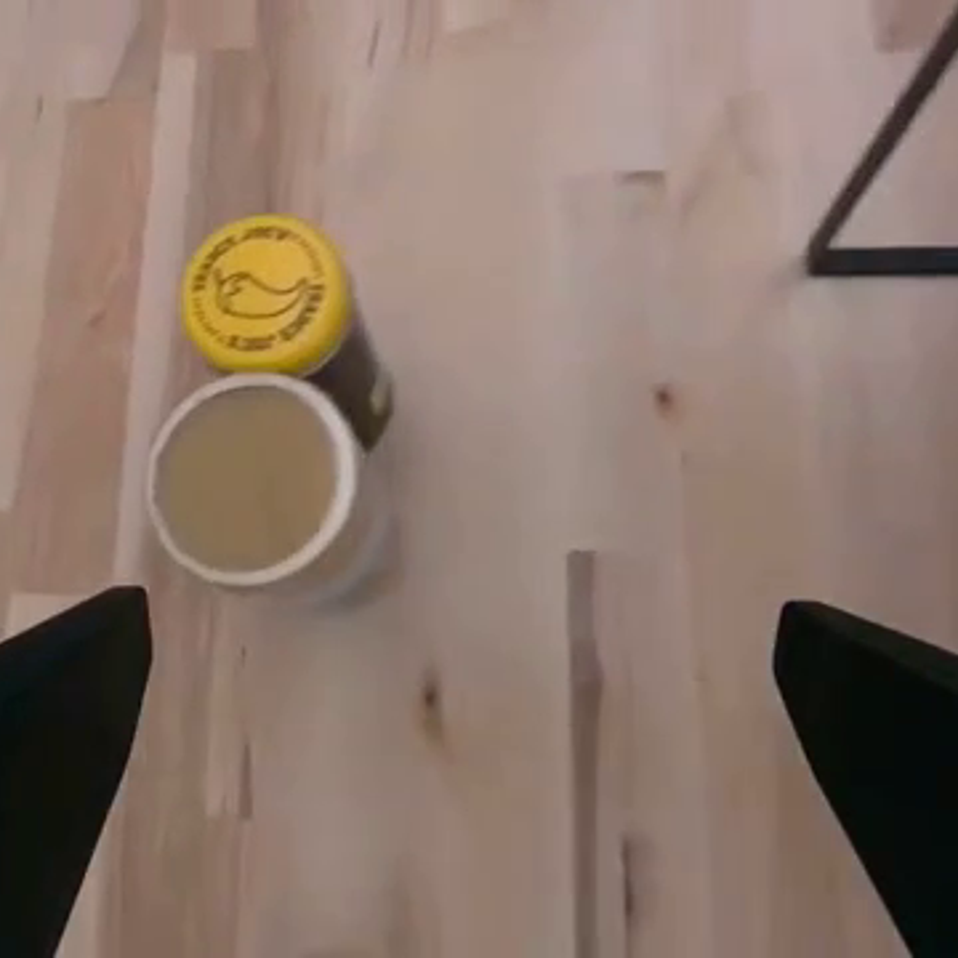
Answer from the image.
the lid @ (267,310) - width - 5 cm
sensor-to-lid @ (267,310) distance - 24 cm
